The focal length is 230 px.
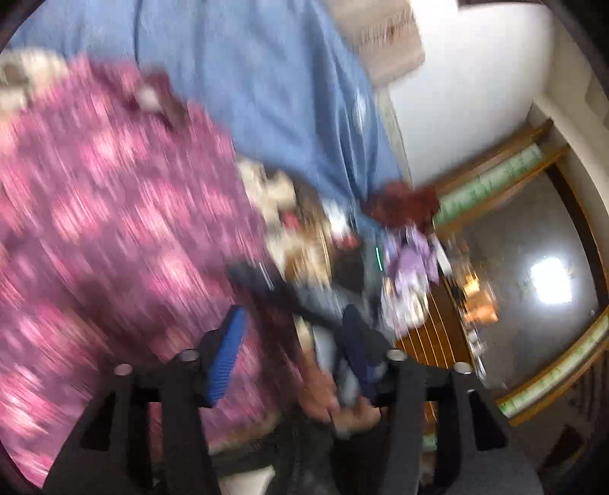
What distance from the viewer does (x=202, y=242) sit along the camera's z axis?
29.3cm

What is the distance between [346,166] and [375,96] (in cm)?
44.7

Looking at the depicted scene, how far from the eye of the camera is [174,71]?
0.28 metres

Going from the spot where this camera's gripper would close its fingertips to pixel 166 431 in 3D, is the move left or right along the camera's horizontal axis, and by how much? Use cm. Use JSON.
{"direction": "left", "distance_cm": 3.7}

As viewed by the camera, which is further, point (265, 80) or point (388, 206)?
point (388, 206)

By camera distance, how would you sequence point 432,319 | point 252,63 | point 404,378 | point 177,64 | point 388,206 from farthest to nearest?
point 432,319 > point 388,206 > point 252,63 > point 177,64 > point 404,378

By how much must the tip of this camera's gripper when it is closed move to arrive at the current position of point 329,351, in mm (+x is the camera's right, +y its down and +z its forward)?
(34, 61, 75)

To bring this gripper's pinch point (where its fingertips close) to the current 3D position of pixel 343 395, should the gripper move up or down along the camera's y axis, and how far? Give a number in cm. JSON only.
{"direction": "down", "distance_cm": 10.9}

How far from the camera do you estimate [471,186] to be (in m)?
1.28

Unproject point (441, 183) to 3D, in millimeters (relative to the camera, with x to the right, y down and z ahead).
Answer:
(1037, -464, 1370)

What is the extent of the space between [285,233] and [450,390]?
0.52m

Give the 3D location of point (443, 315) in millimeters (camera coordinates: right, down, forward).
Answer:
(851, 372, 1106)

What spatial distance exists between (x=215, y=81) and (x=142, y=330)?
41.8 cm

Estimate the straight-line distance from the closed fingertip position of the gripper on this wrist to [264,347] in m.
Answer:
0.21

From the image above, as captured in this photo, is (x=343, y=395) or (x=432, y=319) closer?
(x=343, y=395)

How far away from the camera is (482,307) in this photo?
43.26 inches

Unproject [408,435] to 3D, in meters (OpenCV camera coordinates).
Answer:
(0.033, 0.054, 0.046)

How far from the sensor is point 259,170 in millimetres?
528

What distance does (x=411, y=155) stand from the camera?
1.32 m

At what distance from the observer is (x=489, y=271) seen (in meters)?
1.17

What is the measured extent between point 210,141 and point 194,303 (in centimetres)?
29.4

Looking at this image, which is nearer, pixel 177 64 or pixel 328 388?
pixel 328 388

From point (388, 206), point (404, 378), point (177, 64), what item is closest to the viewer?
point (404, 378)

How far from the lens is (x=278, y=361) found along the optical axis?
323 mm

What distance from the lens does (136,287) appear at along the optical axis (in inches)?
7.58

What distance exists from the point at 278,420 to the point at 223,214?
0.32 meters

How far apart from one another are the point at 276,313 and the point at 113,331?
22.5 cm
